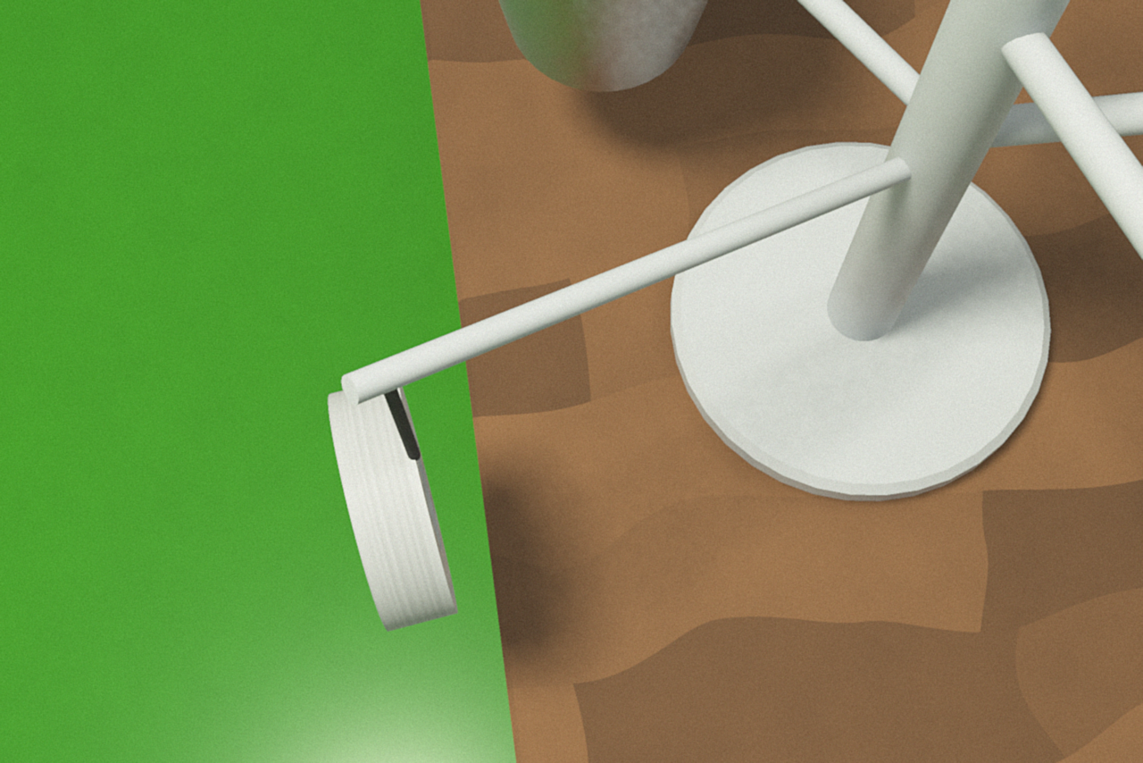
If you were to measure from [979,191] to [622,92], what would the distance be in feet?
0.439

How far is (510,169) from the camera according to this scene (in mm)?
561

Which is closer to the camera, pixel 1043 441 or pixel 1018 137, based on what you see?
pixel 1018 137

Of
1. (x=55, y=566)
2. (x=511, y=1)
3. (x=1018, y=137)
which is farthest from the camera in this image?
(x=55, y=566)

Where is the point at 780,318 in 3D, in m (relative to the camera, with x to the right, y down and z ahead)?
(0.071, -0.022, 0.527)

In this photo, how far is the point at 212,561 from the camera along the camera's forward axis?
1.272 metres

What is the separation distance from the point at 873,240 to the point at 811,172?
3.70 inches

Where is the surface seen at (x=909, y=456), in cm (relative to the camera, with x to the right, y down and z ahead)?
(11.2, 2.5, 51.1)

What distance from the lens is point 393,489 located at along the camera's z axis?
0.385 metres

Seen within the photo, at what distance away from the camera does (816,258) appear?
533 mm

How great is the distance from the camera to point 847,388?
51.8 cm

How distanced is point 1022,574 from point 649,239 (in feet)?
0.564

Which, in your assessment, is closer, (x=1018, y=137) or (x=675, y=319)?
(x=1018, y=137)

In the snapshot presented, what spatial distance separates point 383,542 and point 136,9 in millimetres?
1179

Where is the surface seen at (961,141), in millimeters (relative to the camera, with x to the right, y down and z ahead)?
(98, -60, 386)

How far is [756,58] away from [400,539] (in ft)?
0.890

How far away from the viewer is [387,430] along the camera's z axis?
1.285 feet

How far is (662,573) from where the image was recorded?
0.513 metres

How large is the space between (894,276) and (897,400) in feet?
0.204

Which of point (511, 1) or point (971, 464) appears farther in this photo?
point (971, 464)

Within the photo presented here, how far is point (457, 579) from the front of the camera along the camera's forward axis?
126.6 centimetres

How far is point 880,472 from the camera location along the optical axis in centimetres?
50.9

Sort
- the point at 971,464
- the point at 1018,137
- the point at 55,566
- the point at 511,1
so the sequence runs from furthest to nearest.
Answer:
the point at 55,566, the point at 971,464, the point at 511,1, the point at 1018,137
